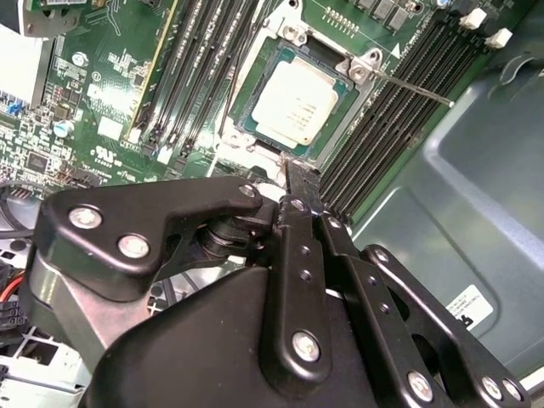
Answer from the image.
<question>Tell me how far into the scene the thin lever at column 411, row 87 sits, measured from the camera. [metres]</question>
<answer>It's 0.160 metres away.</answer>
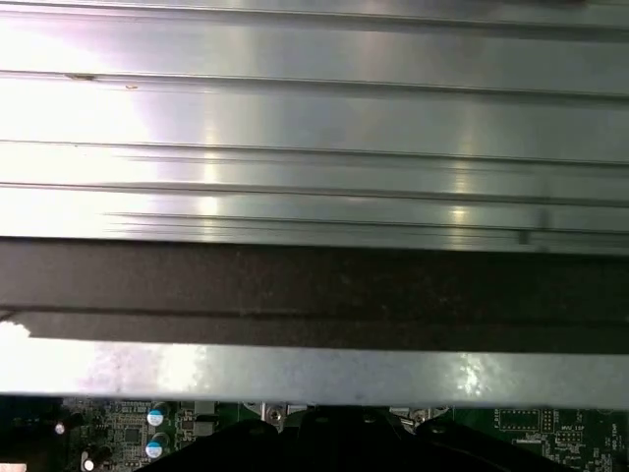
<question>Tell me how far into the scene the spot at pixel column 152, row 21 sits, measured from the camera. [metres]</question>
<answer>It's 0.221 metres away.</answer>
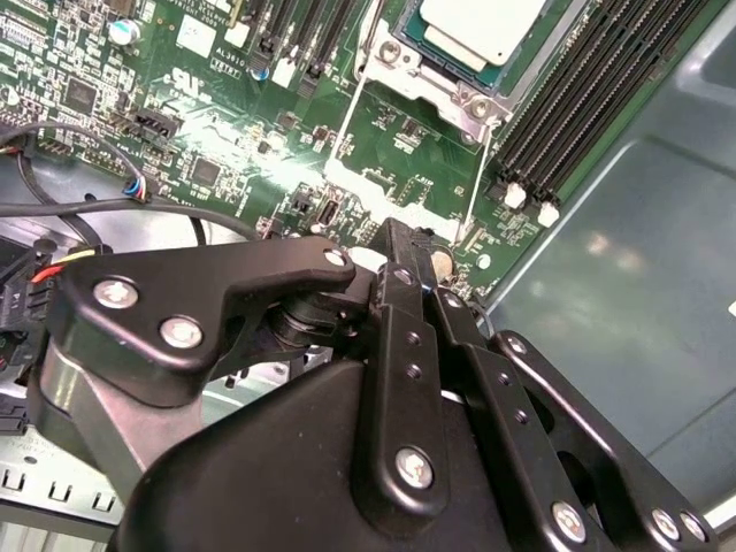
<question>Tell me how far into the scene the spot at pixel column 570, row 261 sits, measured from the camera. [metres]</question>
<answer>It's 0.213 metres away.</answer>
